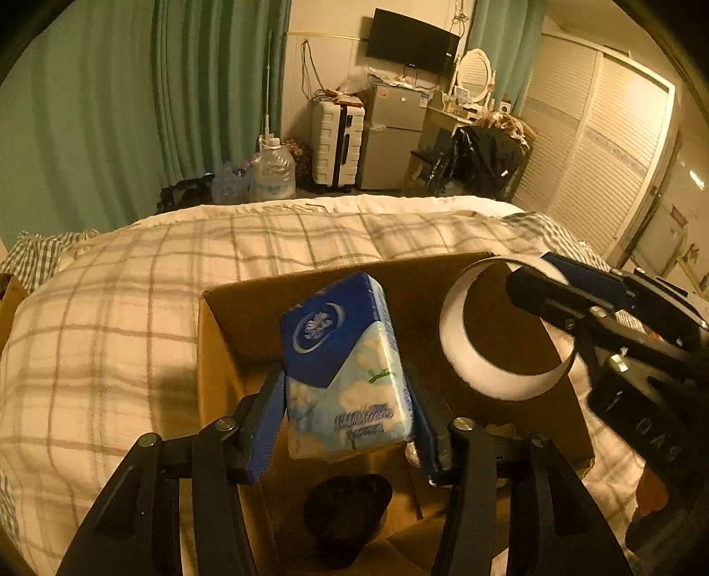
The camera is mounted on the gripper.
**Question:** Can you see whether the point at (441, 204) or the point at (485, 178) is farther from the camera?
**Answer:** point at (485, 178)

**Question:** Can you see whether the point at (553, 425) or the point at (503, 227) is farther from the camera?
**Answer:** point at (503, 227)

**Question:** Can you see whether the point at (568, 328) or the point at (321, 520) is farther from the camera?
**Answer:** point at (321, 520)

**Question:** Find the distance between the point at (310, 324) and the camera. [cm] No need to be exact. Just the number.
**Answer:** 12

